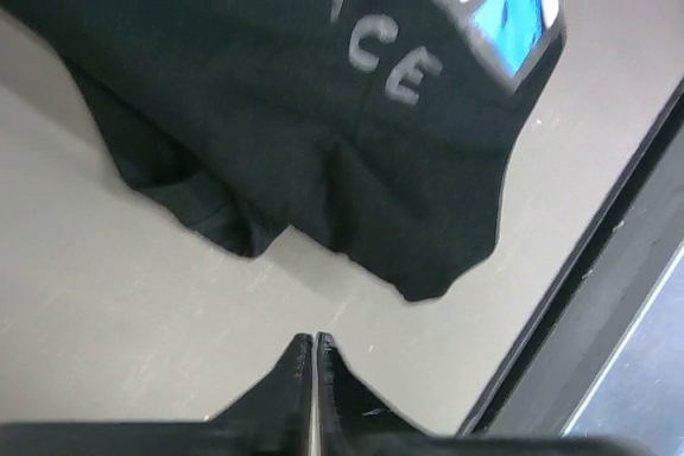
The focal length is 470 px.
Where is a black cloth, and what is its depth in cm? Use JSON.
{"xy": [234, 109], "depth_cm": 17.7}
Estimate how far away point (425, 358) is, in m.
0.352
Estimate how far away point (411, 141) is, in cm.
22.5
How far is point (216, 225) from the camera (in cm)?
23.3
